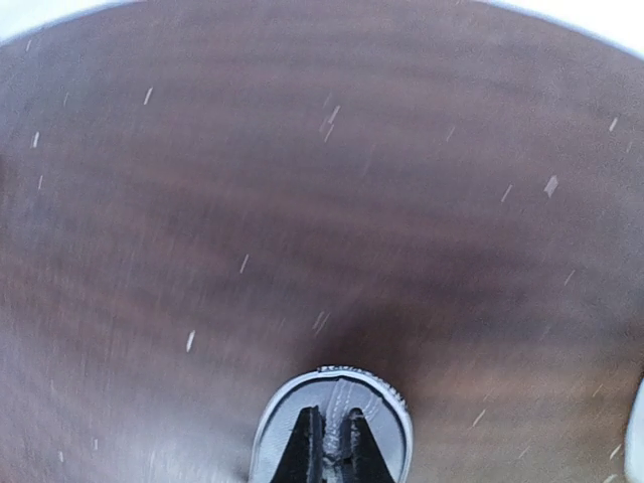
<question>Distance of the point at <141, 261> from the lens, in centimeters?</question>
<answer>18.6</answer>
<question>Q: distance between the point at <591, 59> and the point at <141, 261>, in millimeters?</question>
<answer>358</answer>
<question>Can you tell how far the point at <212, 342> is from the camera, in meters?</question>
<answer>0.171</answer>
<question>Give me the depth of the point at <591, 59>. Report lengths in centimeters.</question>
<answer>18.8</answer>
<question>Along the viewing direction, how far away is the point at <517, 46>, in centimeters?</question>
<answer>19.5</answer>
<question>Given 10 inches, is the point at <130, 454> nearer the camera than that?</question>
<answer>Yep.</answer>
